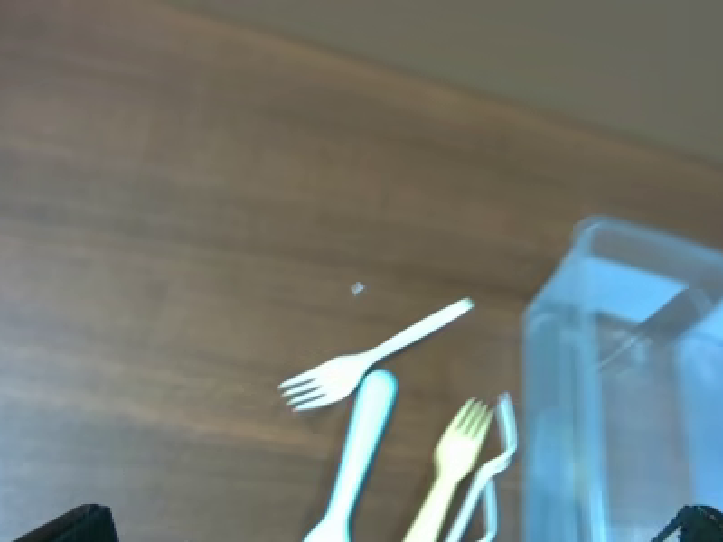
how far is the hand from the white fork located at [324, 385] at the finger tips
29.3 cm
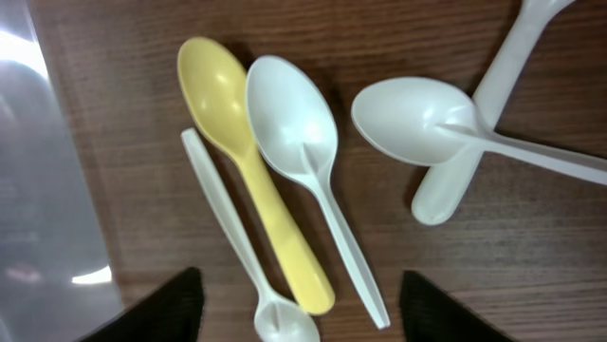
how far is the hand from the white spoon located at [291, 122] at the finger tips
7.5 cm
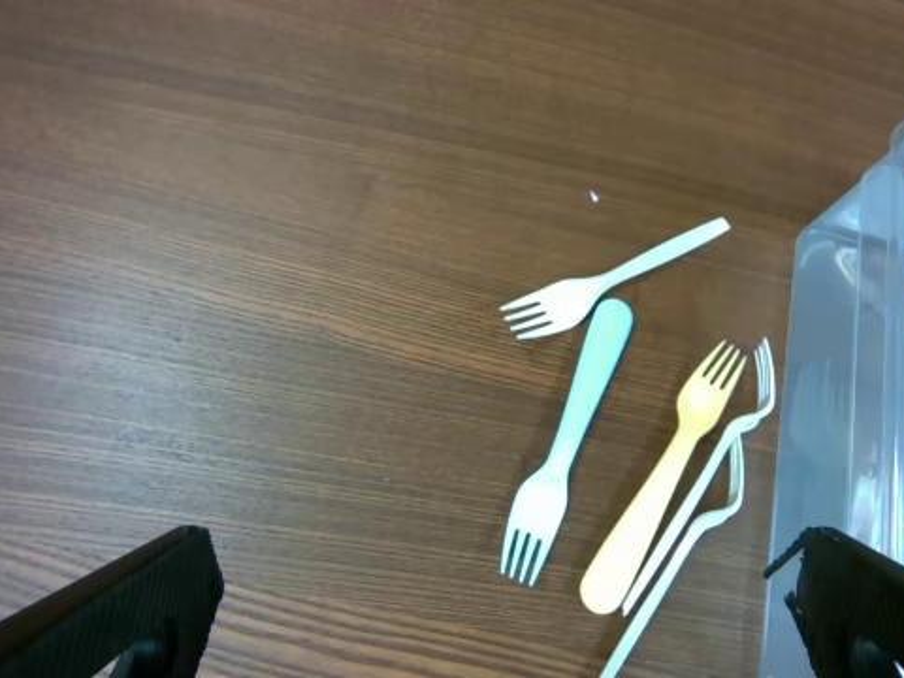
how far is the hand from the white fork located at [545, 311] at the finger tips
24.8 cm
